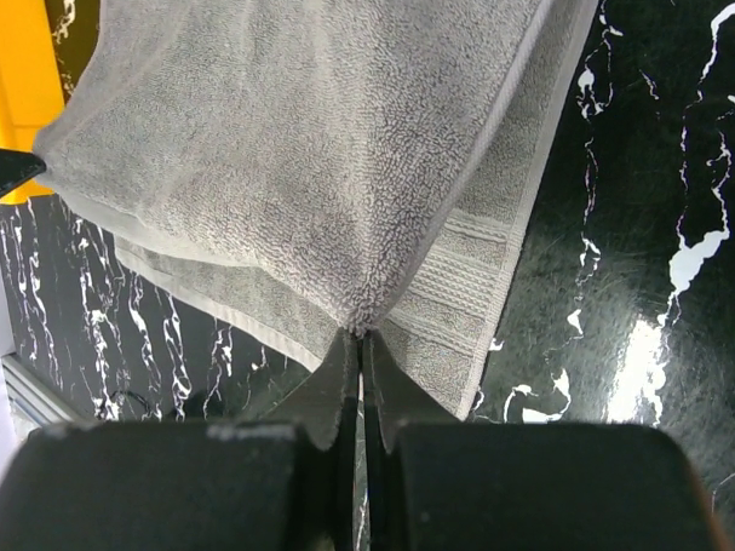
A string stretched from the spot at x=655, y=286 to the spot at x=500, y=271 would measure 0.067 m.
From the viewpoint of this photo, the spot at x=49, y=49 is 0.409 m away.
The camera sees the spot at x=488, y=30 at a depth of 0.155 m.
The Euclidean distance from the spot at x=74, y=236 to the spot at x=488, y=30 measures 0.473 m.
The spot at x=200, y=306 sits 0.383 m from the camera.
The camera is separated from the spot at x=74, y=236 by 0.481 m.
